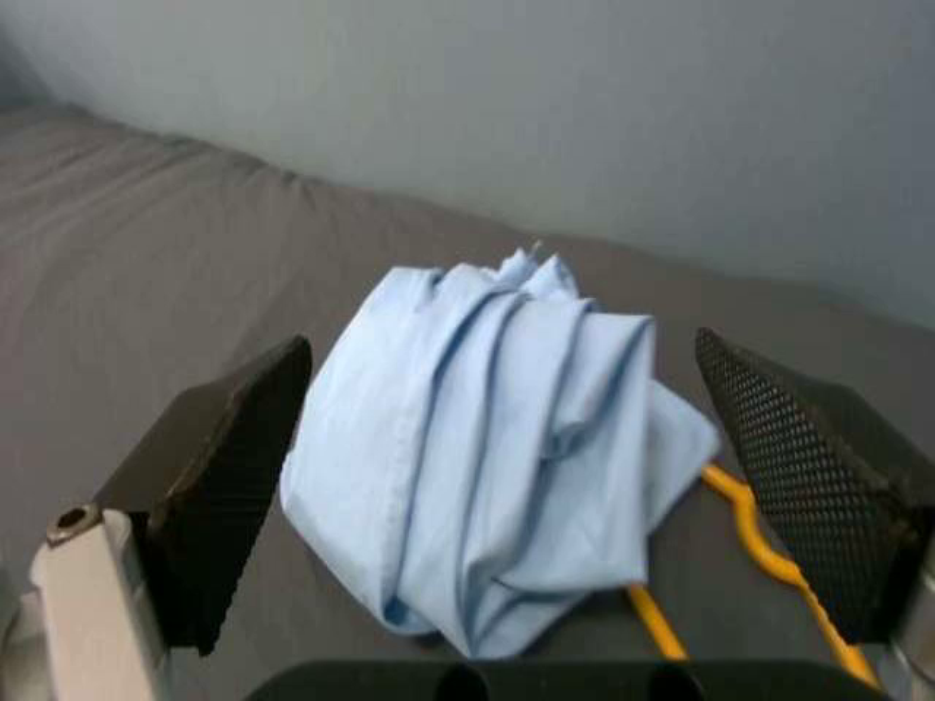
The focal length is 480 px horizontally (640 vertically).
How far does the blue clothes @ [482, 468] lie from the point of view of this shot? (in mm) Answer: 270 mm.
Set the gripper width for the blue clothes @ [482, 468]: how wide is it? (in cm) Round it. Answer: 25 cm.
